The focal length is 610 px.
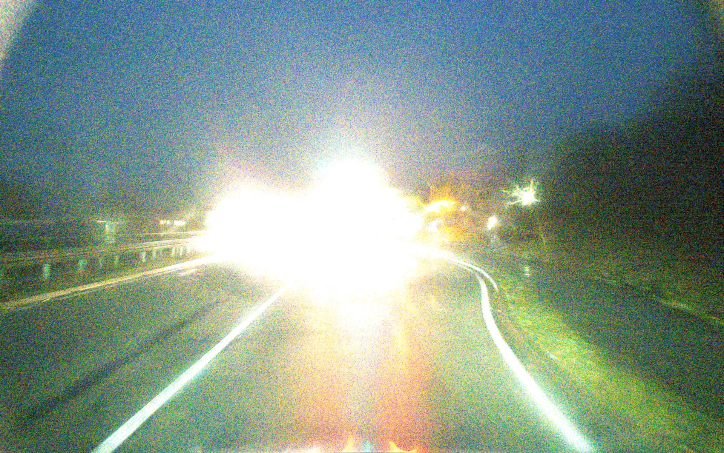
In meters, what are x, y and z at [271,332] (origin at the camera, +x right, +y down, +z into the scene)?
(-1.42, 1.53, 8.93)

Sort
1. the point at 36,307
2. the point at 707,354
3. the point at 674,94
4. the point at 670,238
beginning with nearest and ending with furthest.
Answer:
the point at 707,354
the point at 36,307
the point at 670,238
the point at 674,94

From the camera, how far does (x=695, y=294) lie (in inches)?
556

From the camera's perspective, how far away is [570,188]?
4071 centimetres

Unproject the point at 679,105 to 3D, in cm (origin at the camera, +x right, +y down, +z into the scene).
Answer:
(1579, -569, 3089)

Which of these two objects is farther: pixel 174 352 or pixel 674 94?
pixel 674 94

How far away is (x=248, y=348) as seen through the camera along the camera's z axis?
7.61m

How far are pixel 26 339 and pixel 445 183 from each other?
56297 millimetres

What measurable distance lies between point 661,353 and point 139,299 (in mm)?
9535

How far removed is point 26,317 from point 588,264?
21590mm

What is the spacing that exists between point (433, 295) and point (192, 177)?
85.0 feet

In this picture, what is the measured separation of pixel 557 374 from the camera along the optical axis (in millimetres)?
6445

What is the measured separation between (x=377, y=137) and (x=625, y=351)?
184 ft

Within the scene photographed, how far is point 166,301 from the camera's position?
39.2 ft

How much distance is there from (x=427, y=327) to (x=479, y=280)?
9.92 meters

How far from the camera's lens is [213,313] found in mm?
10744

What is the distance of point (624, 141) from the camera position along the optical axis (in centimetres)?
3110

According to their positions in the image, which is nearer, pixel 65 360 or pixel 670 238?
pixel 65 360

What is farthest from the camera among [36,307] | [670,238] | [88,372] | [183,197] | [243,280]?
[183,197]

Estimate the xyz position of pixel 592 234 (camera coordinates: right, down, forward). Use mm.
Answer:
(11807, 602, 32019)

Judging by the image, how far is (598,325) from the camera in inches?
361

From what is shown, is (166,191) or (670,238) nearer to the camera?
(670,238)

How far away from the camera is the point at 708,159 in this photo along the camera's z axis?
785 inches
